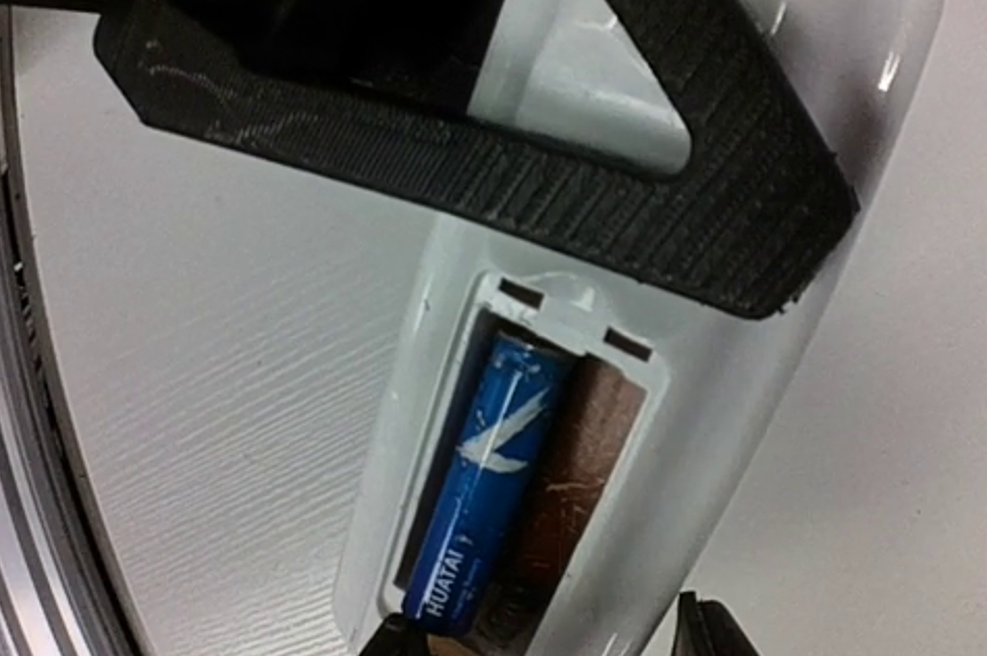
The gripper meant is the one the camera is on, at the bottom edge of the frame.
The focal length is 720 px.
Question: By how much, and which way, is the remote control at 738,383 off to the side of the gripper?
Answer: right: 2.0 cm

